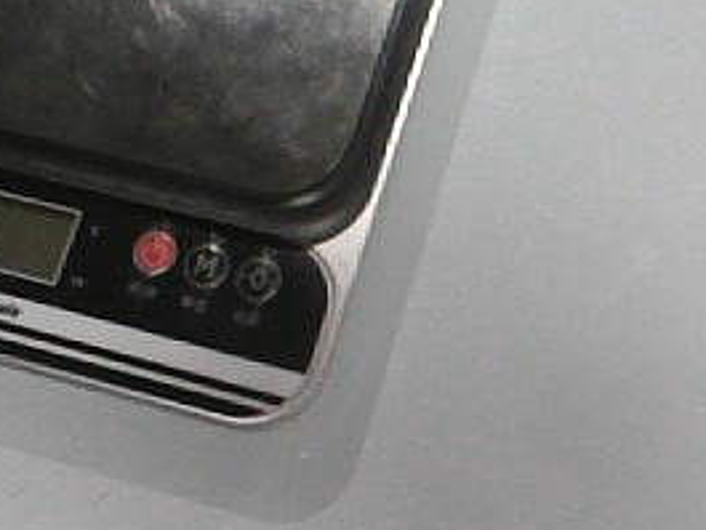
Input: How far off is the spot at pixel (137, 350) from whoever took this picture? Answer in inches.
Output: About 13.1 in.
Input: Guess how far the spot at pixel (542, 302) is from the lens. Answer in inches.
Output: About 13.7 in.
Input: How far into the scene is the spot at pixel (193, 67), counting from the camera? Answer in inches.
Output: About 13.4 in.
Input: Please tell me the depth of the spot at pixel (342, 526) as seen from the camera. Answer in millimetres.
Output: About 337 mm.
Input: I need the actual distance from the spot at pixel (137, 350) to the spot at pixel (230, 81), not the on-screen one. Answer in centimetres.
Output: About 7.3 cm.
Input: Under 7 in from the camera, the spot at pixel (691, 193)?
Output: Nope.
